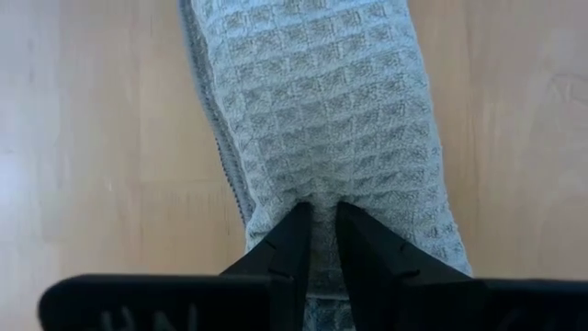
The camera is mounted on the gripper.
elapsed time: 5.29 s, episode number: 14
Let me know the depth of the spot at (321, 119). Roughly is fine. Approx. 94mm
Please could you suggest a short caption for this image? Black gripper at a folded cloth
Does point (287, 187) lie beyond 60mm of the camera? Yes
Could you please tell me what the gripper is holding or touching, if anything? The gripper's fingers appear to be touching or pinching a grey waffle-textured cloth.
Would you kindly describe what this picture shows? A black two-fingered gripper is positioned over a folded, light grey waffle-textured cloth lying on a light wooden surface.
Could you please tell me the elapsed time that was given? The elapsed time given is 5.29 s.
